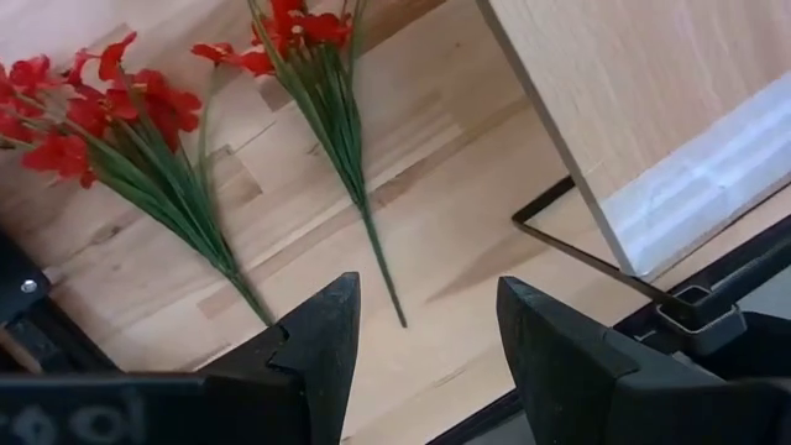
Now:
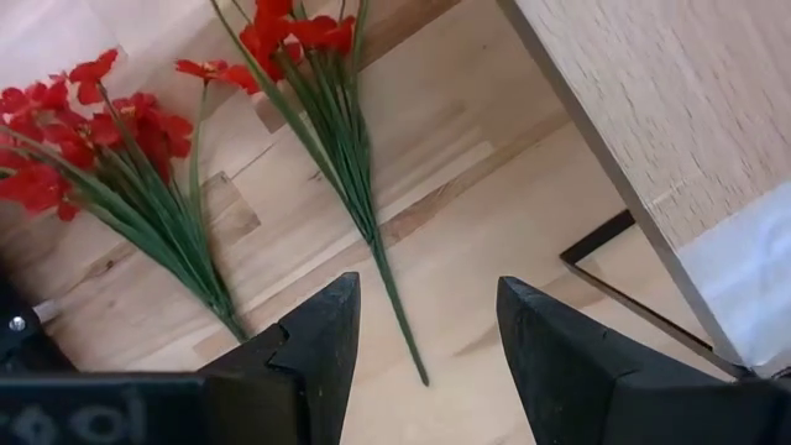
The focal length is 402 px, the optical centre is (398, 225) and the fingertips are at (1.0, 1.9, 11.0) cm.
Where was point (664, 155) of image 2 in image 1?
[594, 139]
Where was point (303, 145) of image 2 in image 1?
[308, 124]
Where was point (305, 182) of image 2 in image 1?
[303, 156]
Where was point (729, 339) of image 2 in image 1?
[629, 258]
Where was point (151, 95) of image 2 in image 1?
[160, 72]
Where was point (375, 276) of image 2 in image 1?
[364, 236]
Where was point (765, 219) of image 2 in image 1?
[650, 184]
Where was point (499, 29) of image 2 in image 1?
[478, 31]
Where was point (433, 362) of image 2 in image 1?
[410, 308]
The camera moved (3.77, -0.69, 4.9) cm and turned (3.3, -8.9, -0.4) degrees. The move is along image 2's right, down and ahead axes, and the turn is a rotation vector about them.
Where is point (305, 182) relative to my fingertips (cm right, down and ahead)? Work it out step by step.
Same point in image 1: (303, 156)
Lens distortion: small
Without the rotation = (303, 156) rotated by (-3.3, 8.9, 0.4) degrees = (368, 181)
Shift in x = 368 - 305 = 63 px
Pixels from centre = 368 - 398 = -30 px
Depth = (focal length * move right - pixels from centre * move ahead) / shift = (402 * 3.77 - (-30) * 4.9) / 63 = (1515.54 - (-147)) / 63 = 1662.54 / 63 = 26.4 cm
Right of the camera = (x - centre x) * depth / focal length = (305 - 398) * 26.4 / 402 = -6.1 cm
Down from the camera = (y - centre y) * depth / focal length = (182 - 225) * 26.4 / 402 = -2.8 cm
From the fingertips = (right, down, depth) - fingertips = (-6.1, -2.8, 26.4) - (1.0, 1.9, 11.0) = (-7.1, -4.7, 15.4) cm
Is that point where the fingertips would close? no
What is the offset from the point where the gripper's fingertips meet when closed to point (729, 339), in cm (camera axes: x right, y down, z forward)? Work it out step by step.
Same point in image 1: (629, 258)
Lens distortion: small
Without the rotation = (629, 258) rotated by (-3.3, 8.9, 0.4) degrees = (723, 289)
Shift in y = 289 - 339 = -50 px
Pixels from centre = 289 - 225 = 64 px
Depth = (focal length * move down - pixels from centre * move ahead) / shift = (402 * (-0.69) - 64 * 4.9) / (-50) = (-277.38 - 313.6) / (-50) = -590.98 / (-50) = 11.8 cm
Right of the camera ~ 9.9 cm
Down from the camera ~ 3.4 cm
From the fingertips = (right, down, depth) - fingertips = (9.9, 3.4, 11.8) - (1.0, 1.9, 11.0) = (8.9, 1.5, 0.8) cm
Is that point where the fingertips would close? no
